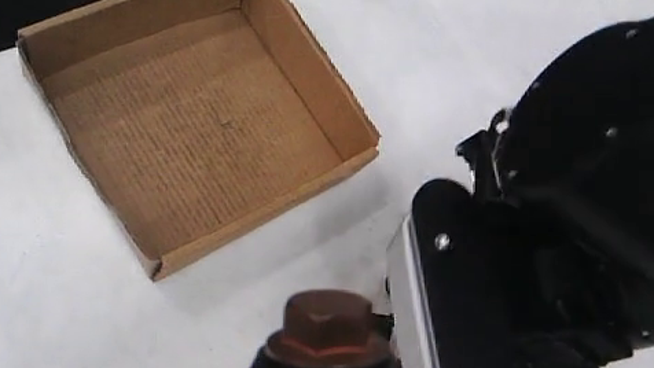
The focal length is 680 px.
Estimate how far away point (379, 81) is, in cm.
48.4
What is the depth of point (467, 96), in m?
0.503
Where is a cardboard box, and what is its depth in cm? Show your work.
Position in the image: (201, 113)
Opposite edges: (77, 164), (310, 33)
Size in pixels = √((310 - 77)² + (164 - 33)²) = 267 px
Actual size ≈ 16.5 cm
Distance = focal length × actual size / size in pixels = 680 × 16.5 / 267 = 42.0 cm
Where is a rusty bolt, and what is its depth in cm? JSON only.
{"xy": [326, 326], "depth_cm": 10.4}
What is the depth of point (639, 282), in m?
0.227
